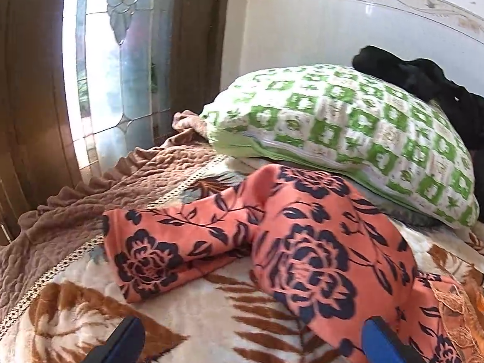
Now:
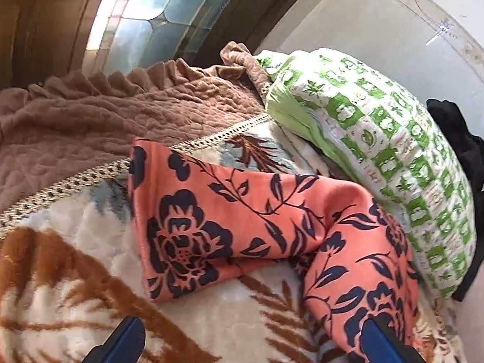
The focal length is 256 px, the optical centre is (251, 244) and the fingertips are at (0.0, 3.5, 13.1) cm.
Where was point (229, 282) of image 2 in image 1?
[195, 282]
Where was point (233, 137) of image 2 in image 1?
[191, 184]
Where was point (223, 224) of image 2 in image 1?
[170, 240]
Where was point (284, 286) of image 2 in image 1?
[251, 274]
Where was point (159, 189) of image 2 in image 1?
[123, 235]
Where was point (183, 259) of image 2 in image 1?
[151, 274]
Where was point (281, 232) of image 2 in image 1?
[223, 230]
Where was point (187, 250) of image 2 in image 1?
[151, 267]
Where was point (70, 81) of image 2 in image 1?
[61, 195]
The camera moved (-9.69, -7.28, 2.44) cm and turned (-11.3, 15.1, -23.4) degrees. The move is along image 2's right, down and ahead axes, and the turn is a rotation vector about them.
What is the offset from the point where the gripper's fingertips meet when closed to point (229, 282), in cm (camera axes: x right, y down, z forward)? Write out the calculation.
In image 1: (195, 282)
Lens distortion: small
Without the rotation = (195, 282) rotated by (11.3, -15.1, 23.4) degrees = (119, 191)
Disparity in x = 119 - 229 = -110 px
Pixels from centre = 119 - 251 = -132 px
Depth = (focal length * move right - pixels from centre * move ahead) / disparity = (256 * (-9.69) - (-132) * 2.44) / (-110) = (-2480.64 - (-322.08)) / (-110) = -2158.56 / (-110) = 19.6 cm
Right of the camera = (x - centre x) * depth / focal length = (229 - 251) * 19.6 / 256 = -1.7 cm
Down from the camera = (y - centre y) * depth / focal length = (282 - 244) * 19.6 / 256 = 2.9 cm
From the fingertips = (right, down, depth) - fingertips = (-1.7, 2.9, 19.6) - (0.0, 3.5, 13.1) = (-1.7, -0.6, 6.5) cm
Is that point where the fingertips would close? no
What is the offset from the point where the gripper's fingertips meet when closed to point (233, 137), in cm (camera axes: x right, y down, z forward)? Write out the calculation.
In image 1: (191, 184)
Lens distortion: small
Without the rotation = (191, 184) rotated by (11.3, -15.1, 23.4) degrees = (154, 82)
Disparity in x = 154 - 233 = -79 px
Pixels from centre = 154 - 251 = -97 px
Depth = (focal length * move right - pixels from centre * move ahead) / disparity = (256 * (-9.69) - (-97) * 2.44) / (-79) = (-2480.64 - (-236.68)) / (-79) = -2243.96 / (-79) = 28.4 cm
Right of the camera ≈ -2.1 cm
Down from the camera ≈ -12.8 cm
From the fingertips = (right, down, depth) - fingertips = (-2.1, -12.8, 28.4) - (0.0, 3.5, 13.1) = (-2.1, -16.3, 15.3) cm
Is that point where the fingertips would close? no
